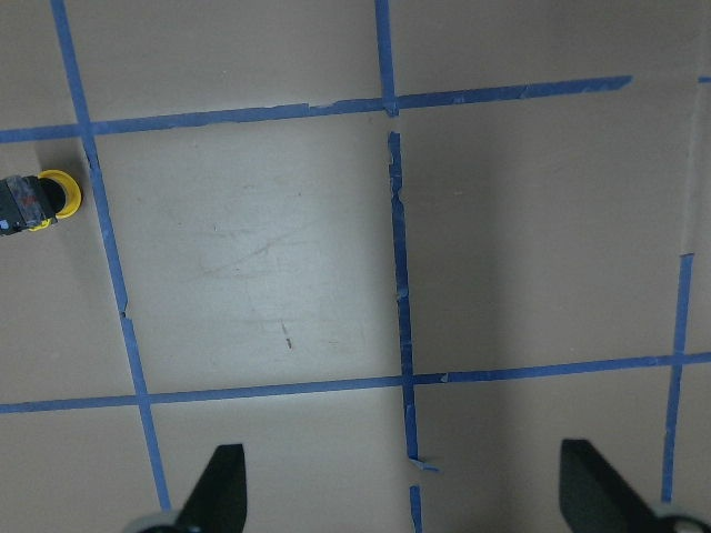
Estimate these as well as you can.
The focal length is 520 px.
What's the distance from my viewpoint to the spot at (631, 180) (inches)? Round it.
Close to 16 in.

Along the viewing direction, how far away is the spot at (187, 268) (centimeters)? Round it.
Roughly 44 cm.

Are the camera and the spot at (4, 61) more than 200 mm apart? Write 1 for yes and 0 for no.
1

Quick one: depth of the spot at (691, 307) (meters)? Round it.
It's 0.45 m away.

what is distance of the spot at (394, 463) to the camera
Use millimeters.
Maybe 490 mm.

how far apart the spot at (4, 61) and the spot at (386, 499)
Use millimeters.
Approximately 497 mm.

